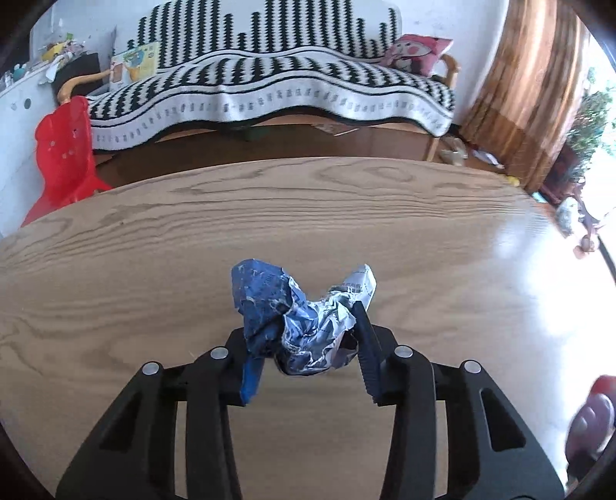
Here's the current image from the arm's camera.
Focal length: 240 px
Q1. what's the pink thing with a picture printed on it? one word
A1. Cushion

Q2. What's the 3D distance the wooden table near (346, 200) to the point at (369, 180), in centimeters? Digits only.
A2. 4.8

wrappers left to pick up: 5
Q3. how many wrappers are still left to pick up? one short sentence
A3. There are 5 wrappers left to pick up.

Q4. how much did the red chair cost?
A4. can't tell from the photo

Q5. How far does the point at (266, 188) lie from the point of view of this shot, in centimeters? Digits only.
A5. 22.7

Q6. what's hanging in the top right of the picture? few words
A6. a brown striped curtain

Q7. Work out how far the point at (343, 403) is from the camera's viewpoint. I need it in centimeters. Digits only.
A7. 11.7

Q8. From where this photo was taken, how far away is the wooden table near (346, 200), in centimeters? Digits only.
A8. 22.4

